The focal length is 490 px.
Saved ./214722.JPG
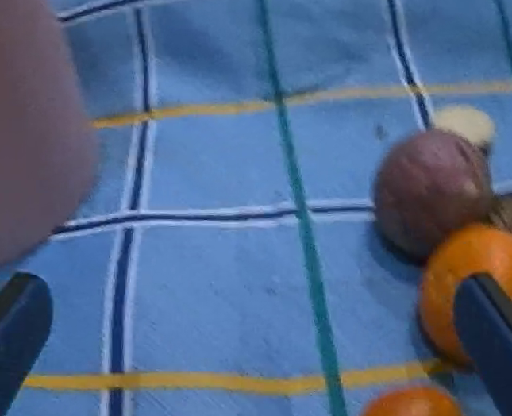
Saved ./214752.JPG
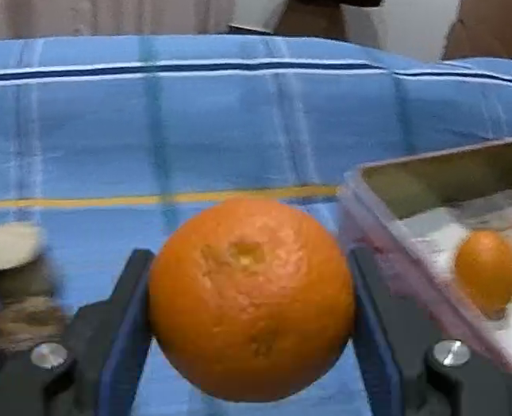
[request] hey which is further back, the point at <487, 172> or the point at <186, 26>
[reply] point at <186, 26>
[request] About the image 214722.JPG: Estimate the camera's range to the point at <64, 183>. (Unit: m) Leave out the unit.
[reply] 0.214
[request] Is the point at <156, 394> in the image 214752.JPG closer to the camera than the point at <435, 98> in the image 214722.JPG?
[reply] yep
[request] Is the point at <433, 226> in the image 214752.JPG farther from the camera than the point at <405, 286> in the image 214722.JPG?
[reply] yep
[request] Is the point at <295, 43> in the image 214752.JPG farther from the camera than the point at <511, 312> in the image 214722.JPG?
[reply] yep
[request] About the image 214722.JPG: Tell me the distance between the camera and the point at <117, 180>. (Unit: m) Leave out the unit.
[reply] 0.238
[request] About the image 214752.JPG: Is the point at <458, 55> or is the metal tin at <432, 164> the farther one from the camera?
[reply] point at <458, 55>
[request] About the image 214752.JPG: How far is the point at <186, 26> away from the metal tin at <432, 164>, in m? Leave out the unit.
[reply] 1.992
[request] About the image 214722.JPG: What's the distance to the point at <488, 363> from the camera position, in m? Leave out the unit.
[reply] 0.095
